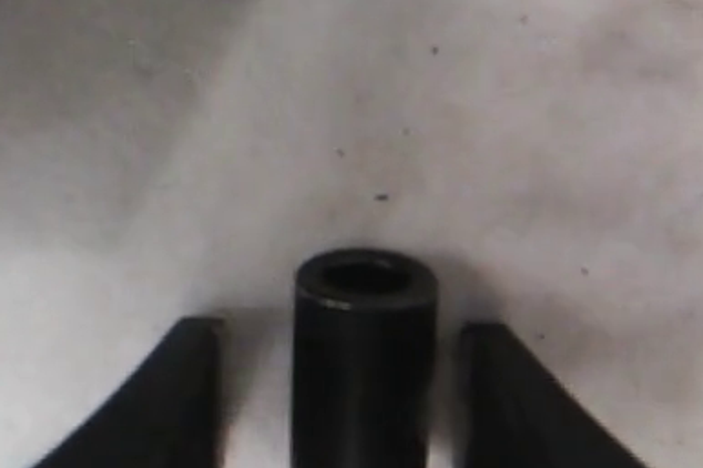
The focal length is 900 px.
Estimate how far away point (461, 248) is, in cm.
11.8
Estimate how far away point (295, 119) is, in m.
0.114
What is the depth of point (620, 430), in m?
0.087
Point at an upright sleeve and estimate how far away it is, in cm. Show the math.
Position in the image: (361, 427)
Endpoints: (292, 401), (426, 406)
Size in pixels = sqrt((426 - 292)**2 + (406 - 401)**2) = 134 px
True size ~ 1.6 cm
Depth = focal length * true size / size in pixels = 900 * 1.6 / 134 = 10.7 cm
